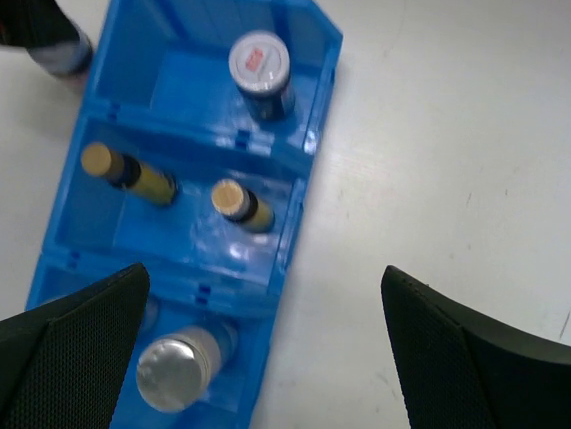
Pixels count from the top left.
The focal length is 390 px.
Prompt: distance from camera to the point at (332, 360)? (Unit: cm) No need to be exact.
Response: 45

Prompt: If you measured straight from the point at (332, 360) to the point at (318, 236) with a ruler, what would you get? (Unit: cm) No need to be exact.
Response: 15

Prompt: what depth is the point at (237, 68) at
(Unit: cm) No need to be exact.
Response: 40

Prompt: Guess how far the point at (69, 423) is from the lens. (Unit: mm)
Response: 93

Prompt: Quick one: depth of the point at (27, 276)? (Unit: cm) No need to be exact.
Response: 49

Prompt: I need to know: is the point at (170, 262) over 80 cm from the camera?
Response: no

